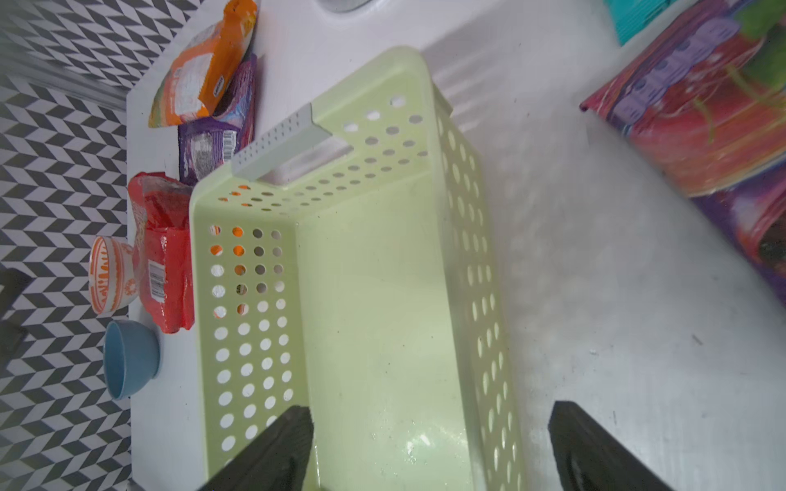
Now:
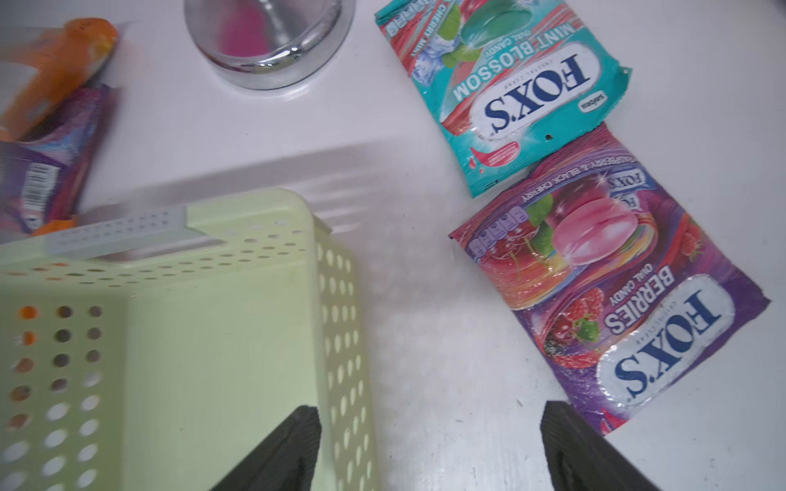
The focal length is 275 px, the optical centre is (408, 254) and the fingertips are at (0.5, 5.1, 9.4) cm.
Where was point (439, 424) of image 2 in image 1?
[591, 359]
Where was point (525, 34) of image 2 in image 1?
out of view
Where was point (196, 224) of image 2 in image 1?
[321, 117]
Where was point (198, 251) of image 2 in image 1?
[331, 163]
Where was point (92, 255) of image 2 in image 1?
[260, 174]
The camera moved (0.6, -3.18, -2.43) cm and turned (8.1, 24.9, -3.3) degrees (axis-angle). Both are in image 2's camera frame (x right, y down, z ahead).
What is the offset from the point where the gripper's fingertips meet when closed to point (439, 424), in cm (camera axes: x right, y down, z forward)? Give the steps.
Match in image 1: (591, 359)
Lens distortion: small, but non-square pixels can throw off triangulation
Estimated depth ≈ 18.3 cm
Right of the camera ≈ 2.0 cm
Down from the camera ≈ 10.6 cm
From the fingertips = (right, down, depth) - fingertips = (2.0, 10.6, 18.3) - (0.5, 5.1, 9.4) = (1.5, 5.5, 8.9) cm
Between the fingers? no
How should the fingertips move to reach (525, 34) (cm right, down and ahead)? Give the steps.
Match in image 1: out of view, so can't triangulate
Estimated depth ≈ 20.6 cm
Right of the camera ≈ 8.7 cm
Down from the camera ≈ -15.5 cm
From the fingertips = (right, down, depth) - fingertips = (8.7, -15.5, 20.6) - (0.5, 5.1, 9.4) = (8.2, -20.6, 11.2) cm
Between the fingers? no
